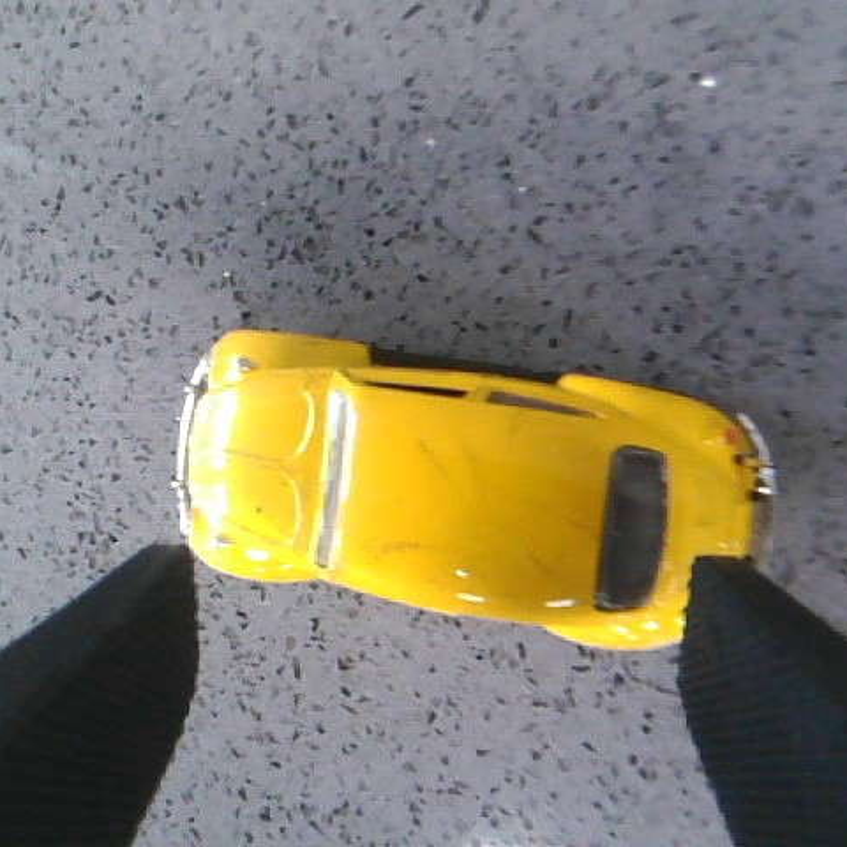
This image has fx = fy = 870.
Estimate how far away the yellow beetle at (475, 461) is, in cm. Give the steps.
Real size ≈ 4.0 cm
Edges: (446, 613), (493, 374)
Apparent size = √((493 - 446)² + (613 - 374)²) = 244 px
Depth = focal length × real size / apparent size = 870 × 4.0 / 244 = 14.3 cm
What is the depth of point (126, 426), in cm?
19.0
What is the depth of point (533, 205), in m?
0.171
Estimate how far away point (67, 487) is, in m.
0.193
